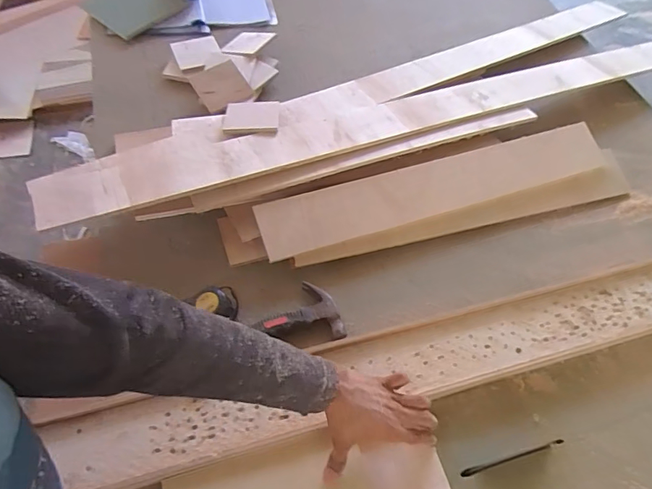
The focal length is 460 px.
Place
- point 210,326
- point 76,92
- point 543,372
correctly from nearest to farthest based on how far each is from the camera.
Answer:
point 210,326
point 543,372
point 76,92

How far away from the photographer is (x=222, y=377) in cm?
44.4

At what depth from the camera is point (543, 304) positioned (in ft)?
2.39

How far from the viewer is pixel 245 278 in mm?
751

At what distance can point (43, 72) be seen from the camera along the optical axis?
1924 mm

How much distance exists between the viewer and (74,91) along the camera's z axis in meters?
1.83

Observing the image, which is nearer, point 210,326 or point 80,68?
point 210,326

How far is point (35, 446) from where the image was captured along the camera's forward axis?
0.39 m

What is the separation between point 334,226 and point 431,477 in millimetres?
393

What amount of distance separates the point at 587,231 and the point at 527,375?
0.32m

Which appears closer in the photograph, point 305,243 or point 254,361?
point 254,361

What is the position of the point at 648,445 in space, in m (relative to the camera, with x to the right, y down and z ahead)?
(0.447, 0.278, 0.637)

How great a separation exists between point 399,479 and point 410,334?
0.20 m

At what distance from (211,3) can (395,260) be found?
94.1 cm

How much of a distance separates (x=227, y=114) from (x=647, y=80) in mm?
2218

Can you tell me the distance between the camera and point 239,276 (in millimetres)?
752

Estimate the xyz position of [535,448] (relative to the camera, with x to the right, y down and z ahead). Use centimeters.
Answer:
(28.7, 27.9, 63.0)

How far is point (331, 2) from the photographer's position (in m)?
1.29

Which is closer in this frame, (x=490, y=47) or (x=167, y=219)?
(x=167, y=219)

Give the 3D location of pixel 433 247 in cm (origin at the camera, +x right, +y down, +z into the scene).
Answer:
(18.8, 0.6, 80.1)

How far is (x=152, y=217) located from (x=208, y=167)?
12.4 cm

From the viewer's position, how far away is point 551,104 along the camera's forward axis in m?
0.94

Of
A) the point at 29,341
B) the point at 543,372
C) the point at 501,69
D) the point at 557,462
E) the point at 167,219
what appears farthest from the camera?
the point at 501,69
